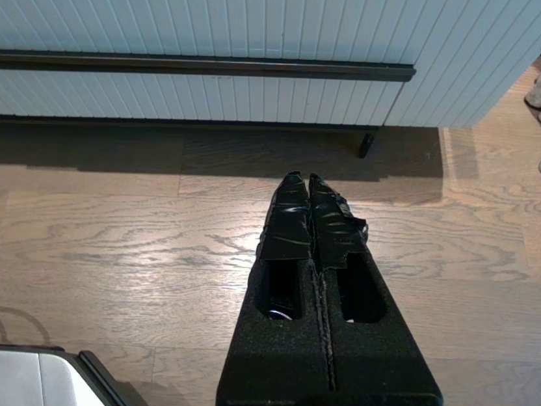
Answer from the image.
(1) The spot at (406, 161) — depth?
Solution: approx. 77.8 cm
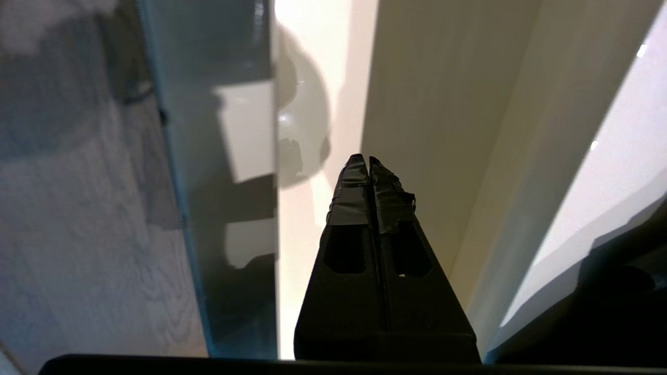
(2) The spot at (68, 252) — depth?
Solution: approx. 48.5 cm
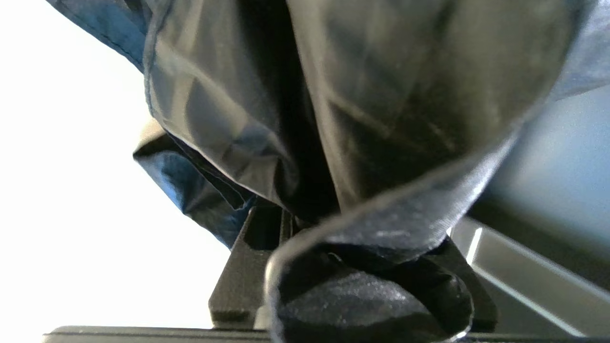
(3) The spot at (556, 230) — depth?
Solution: approx. 37.2 cm
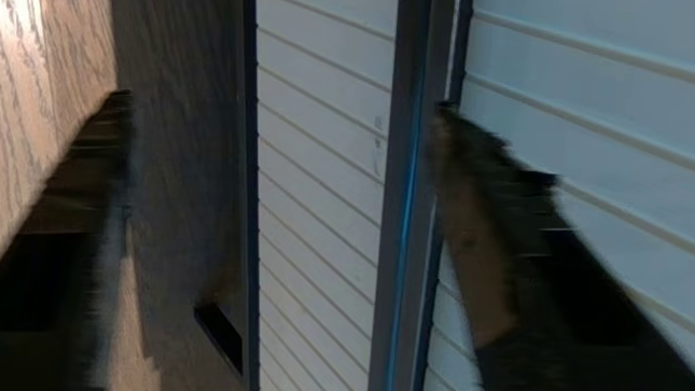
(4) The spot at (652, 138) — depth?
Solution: approx. 19.5 cm
